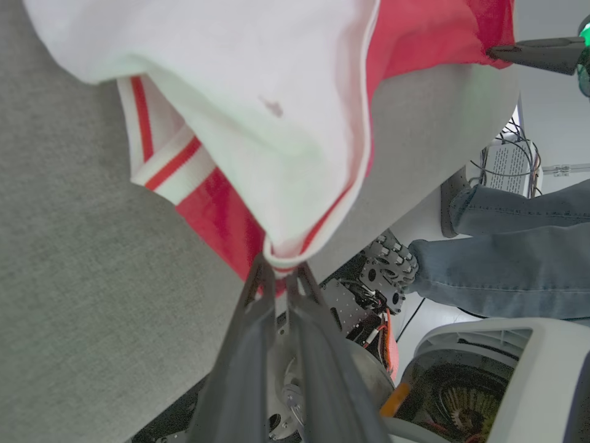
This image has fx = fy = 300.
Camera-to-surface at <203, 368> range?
17.1 centimetres
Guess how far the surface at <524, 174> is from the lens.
129.6 centimetres
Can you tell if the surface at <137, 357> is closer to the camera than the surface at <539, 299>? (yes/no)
Yes
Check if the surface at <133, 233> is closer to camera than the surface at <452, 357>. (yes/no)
Yes
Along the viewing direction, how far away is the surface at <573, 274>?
59.8 centimetres
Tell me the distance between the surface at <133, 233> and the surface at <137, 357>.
6.4 centimetres
